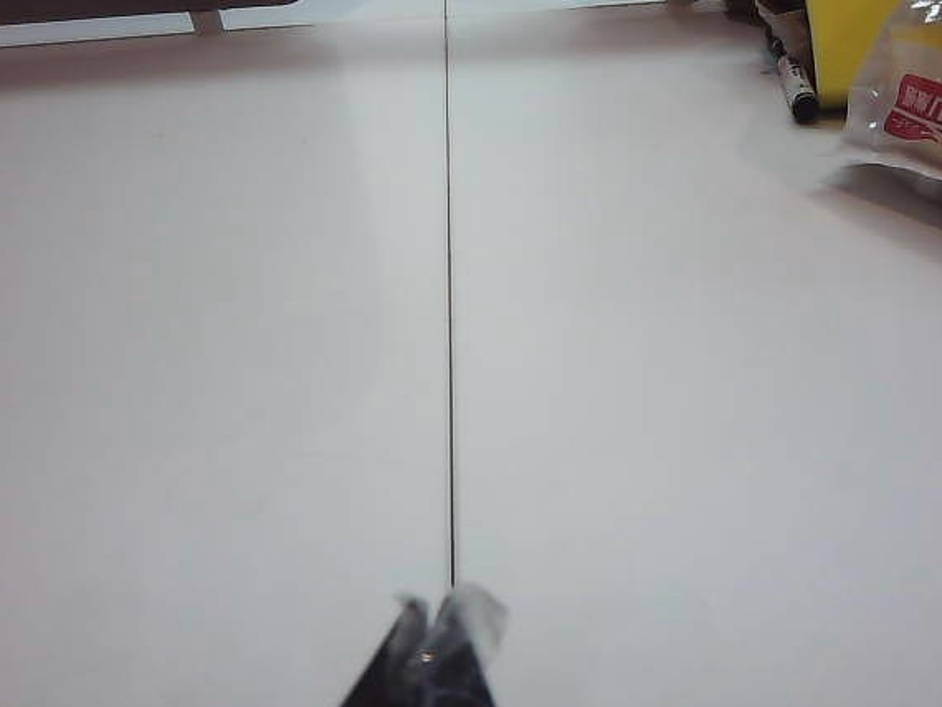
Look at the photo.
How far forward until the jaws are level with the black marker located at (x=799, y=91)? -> That'd be 40.8 centimeters.
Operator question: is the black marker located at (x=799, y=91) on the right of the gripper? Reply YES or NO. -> YES
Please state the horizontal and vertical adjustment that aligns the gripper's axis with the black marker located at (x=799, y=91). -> Move the gripper 18.1 centimeters to the right and 4.5 centimeters down.
